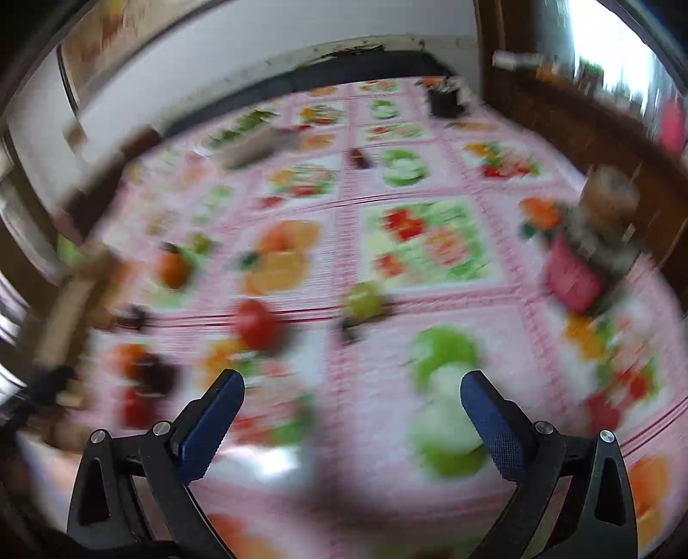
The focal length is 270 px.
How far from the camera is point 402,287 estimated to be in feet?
0.557

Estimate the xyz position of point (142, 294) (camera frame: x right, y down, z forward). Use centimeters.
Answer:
(-23.3, -0.2, 22.8)

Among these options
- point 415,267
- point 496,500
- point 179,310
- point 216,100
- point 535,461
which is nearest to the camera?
point 535,461

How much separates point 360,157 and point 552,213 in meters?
0.210

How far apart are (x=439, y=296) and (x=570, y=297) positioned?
8.9 centimetres

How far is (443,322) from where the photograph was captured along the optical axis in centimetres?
14.9

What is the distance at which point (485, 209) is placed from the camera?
19.8 centimetres

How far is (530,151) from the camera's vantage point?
0.785ft

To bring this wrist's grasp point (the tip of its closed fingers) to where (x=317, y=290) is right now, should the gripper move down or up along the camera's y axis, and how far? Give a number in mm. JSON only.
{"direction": "up", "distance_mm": 41}

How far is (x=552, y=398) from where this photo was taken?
0.103 meters

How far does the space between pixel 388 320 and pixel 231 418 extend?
10.3 centimetres

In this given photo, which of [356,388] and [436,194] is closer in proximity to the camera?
[356,388]

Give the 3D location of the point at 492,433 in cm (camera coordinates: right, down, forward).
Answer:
(4.9, 4.7, 7.3)

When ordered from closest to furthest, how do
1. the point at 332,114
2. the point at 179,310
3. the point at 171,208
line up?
the point at 179,310
the point at 171,208
the point at 332,114

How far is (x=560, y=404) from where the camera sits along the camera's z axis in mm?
99

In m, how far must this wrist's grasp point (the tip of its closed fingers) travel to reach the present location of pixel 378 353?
0.021

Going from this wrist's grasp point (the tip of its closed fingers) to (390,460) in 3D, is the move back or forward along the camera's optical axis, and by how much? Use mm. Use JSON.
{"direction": "back", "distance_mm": 24}

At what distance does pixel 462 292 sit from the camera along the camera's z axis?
15.8 centimetres

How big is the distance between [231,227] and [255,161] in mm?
172

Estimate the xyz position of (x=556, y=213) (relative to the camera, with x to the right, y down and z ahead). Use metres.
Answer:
(0.187, -0.075, 0.180)

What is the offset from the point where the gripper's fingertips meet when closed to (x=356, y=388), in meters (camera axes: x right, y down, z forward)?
(0.002, 0.013, 0.005)

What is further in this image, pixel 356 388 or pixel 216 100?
pixel 216 100

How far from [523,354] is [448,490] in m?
0.084

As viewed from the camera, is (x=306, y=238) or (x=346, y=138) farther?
(x=346, y=138)

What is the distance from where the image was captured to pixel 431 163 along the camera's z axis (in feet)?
0.843

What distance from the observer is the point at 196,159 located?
435mm

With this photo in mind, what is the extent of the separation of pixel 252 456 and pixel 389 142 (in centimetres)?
36.4
